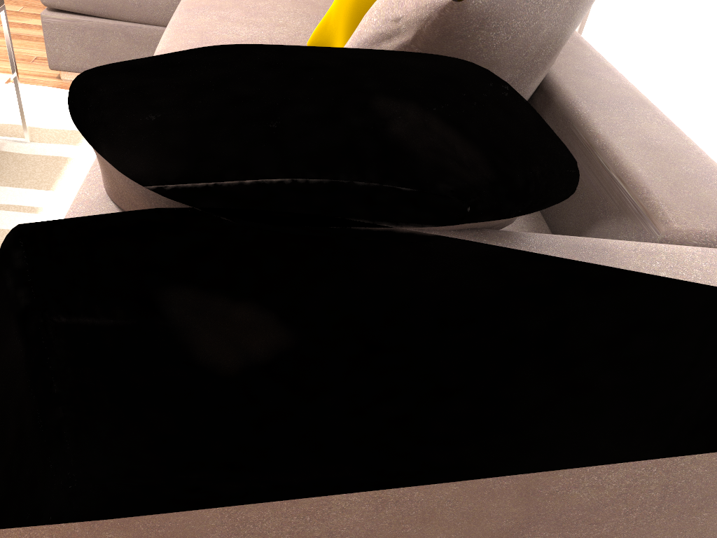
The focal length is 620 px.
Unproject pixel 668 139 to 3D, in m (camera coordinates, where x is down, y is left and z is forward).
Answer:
(-0.27, -0.64, 1.27)

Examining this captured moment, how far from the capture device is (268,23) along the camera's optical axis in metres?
2.04

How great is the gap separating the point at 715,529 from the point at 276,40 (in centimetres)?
169

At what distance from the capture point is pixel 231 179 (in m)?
1.24

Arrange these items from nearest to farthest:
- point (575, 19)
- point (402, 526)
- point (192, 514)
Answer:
point (192, 514) → point (402, 526) → point (575, 19)

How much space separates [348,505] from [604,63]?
4.34 ft

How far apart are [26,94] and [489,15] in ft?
7.64

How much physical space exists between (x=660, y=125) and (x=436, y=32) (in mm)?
644

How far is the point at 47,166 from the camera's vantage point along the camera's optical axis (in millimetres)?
2220

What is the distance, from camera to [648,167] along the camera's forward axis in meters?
1.15

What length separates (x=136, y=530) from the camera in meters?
0.89

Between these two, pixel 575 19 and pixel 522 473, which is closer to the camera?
pixel 575 19

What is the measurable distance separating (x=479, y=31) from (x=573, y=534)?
2.66ft

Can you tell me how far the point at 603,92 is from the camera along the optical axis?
4.73ft

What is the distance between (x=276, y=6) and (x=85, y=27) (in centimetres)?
99

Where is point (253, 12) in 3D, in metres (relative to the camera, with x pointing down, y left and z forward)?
(-0.86, 0.35, 2.10)

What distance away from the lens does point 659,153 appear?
1.21 metres

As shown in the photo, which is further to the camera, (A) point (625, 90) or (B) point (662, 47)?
(B) point (662, 47)

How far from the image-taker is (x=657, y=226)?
101cm

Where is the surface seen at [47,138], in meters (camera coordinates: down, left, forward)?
(-0.50, 1.19, 2.37)

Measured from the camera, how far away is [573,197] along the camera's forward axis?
1.29 m

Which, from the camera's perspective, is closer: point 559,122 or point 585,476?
point 585,476

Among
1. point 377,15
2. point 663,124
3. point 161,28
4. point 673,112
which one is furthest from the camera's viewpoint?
point 161,28
